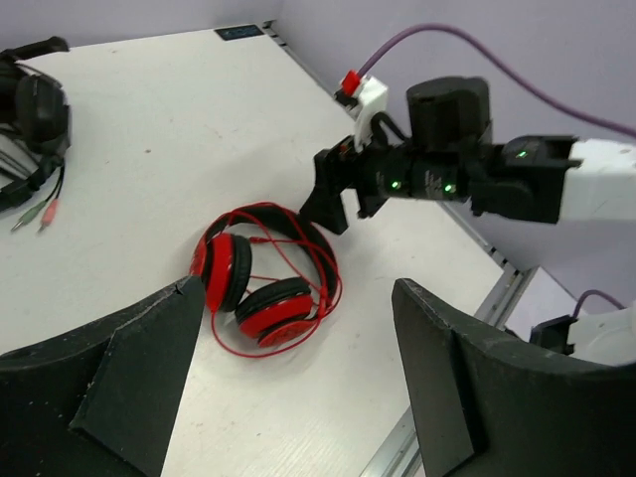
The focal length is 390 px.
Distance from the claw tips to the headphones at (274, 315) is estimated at 25.5 cm.
